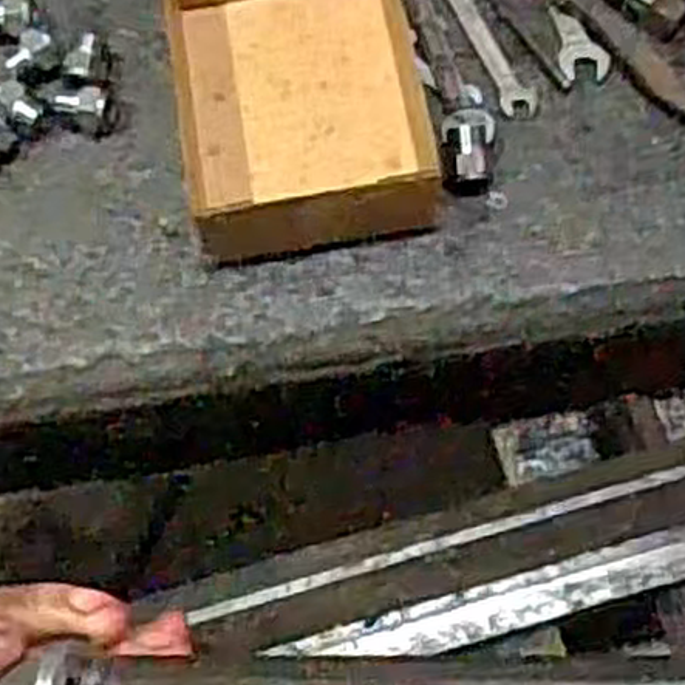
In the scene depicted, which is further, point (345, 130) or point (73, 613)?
point (345, 130)

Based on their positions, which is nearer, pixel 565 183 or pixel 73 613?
pixel 73 613

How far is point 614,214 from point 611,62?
0.276 feet

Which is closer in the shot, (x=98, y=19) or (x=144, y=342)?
(x=144, y=342)

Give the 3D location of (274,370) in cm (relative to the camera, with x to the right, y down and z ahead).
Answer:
(-3.2, 1.3, 55.1)

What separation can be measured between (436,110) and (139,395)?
0.206m

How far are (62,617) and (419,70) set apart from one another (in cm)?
42.1

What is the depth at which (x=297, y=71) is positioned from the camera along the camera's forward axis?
60.1cm

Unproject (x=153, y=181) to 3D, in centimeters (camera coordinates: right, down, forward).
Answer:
(-9.4, -8.0, 57.9)

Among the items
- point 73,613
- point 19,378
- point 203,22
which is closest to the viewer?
point 73,613

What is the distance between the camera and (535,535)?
48.3 cm

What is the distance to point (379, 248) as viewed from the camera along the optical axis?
0.559m

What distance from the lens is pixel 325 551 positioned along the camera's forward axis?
0.500m

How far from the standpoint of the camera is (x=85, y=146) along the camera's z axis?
1.921 feet

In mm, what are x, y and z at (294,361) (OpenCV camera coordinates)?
(-23, 9, 552)

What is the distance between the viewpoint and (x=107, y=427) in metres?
0.544

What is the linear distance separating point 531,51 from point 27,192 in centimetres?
26.6

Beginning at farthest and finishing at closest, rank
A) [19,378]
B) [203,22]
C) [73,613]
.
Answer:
1. [203,22]
2. [19,378]
3. [73,613]

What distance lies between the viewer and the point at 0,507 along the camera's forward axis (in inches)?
20.86

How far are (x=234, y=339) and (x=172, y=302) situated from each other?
3.5 cm

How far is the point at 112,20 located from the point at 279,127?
0.110 m

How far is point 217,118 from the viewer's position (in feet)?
1.941

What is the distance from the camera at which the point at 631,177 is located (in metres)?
0.572
